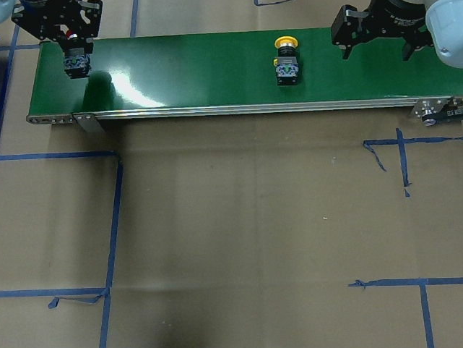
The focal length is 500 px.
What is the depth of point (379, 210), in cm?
82.6
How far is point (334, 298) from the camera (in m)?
0.773
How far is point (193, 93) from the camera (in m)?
0.860
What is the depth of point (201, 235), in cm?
82.9
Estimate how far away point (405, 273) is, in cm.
78.2
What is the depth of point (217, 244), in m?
0.816
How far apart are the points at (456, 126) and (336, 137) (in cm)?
20.7
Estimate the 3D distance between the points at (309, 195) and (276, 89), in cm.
18.7
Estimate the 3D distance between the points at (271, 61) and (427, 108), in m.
0.277
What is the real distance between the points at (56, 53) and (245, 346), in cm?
59.7
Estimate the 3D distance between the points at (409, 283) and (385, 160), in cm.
20.8
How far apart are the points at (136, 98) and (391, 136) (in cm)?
44.5
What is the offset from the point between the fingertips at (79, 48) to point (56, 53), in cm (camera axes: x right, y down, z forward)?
-6.5, -0.6, 7.1
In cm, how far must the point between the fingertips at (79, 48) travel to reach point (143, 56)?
11.2
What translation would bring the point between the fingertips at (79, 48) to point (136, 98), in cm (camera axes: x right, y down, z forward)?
8.9, 7.8, 2.7
